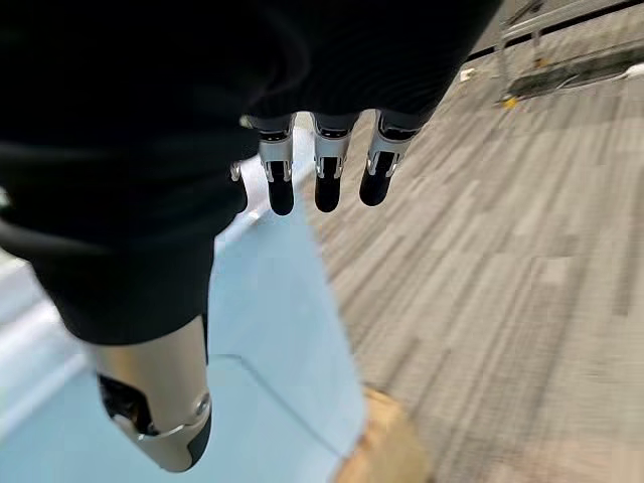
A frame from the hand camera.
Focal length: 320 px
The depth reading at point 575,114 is 1176 mm.
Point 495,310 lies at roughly 681 mm from the camera.
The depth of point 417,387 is 610 mm.
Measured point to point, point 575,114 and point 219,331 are 1546 mm apart.
